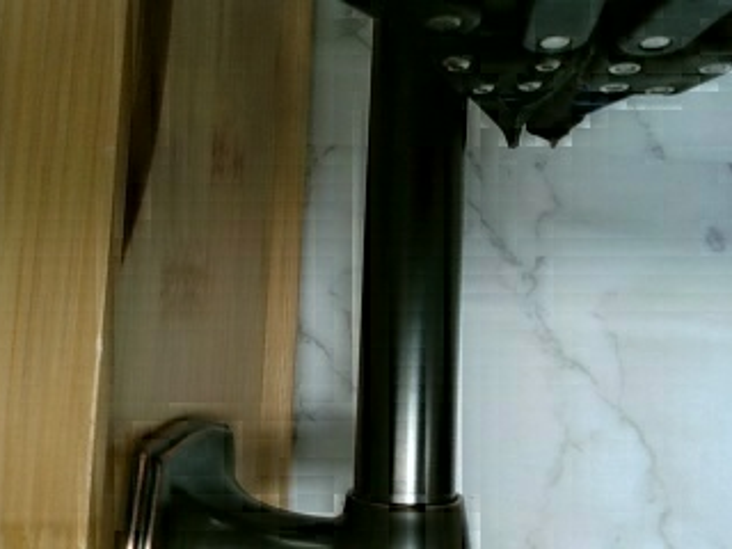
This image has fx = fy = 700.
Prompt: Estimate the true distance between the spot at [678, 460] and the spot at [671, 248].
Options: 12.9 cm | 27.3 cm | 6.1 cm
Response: 6.1 cm

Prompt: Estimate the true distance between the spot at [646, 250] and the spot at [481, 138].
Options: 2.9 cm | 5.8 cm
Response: 5.8 cm

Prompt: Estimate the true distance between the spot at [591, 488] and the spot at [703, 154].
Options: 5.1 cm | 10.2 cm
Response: 10.2 cm

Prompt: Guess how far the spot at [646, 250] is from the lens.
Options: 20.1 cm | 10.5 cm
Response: 20.1 cm

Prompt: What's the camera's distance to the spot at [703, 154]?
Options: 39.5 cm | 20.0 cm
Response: 20.0 cm

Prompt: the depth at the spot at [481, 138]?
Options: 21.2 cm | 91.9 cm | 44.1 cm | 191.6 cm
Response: 21.2 cm

